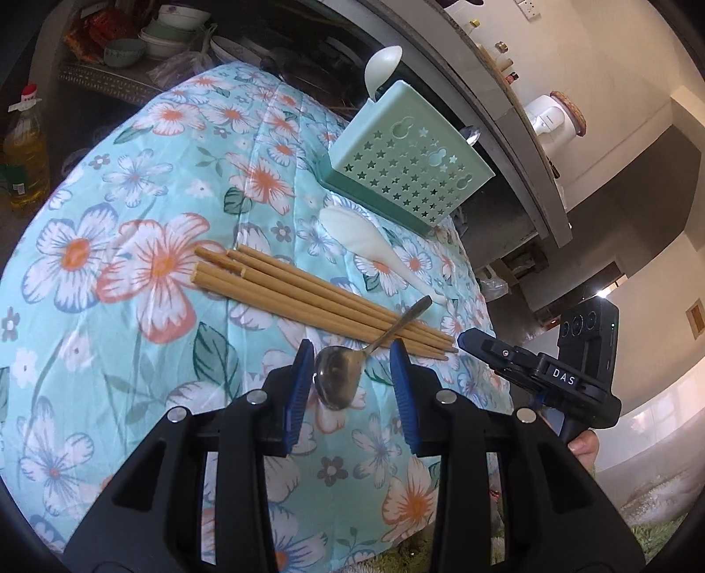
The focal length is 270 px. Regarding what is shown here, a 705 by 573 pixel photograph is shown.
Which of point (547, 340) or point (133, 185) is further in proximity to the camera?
point (547, 340)

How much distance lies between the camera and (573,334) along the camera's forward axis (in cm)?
20.6

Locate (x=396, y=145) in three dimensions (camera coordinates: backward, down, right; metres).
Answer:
(-0.259, -0.143, 0.045)

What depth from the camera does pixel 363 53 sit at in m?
0.600

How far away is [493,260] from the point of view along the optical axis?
33.91 inches

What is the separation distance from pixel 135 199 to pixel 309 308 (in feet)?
0.426

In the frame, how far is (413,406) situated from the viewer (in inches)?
3.05

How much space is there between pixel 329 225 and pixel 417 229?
16.9 cm

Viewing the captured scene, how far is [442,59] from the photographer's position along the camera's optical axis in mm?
313

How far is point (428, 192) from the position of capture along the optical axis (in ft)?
1.047

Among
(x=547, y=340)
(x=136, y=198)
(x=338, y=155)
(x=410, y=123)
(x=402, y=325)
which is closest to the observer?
(x=136, y=198)

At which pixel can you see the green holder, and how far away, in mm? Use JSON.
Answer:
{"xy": [410, 172], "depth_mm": 291}

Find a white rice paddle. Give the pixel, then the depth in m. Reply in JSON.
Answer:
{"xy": [370, 243], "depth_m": 0.265}

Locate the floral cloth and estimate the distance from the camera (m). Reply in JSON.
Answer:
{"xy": [132, 353], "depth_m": 0.082}

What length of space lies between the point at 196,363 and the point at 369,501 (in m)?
0.119

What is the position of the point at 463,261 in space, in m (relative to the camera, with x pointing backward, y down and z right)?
(-0.481, -0.036, 0.206)

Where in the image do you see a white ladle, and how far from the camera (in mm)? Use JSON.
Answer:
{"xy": [384, 62], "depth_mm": 204}

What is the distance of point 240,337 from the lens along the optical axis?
0.124 m

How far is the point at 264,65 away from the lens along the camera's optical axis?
35.1 centimetres

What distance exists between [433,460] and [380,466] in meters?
0.061

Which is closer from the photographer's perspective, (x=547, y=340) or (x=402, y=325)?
(x=402, y=325)

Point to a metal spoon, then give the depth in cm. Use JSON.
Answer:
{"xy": [337, 379], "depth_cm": 14.4}
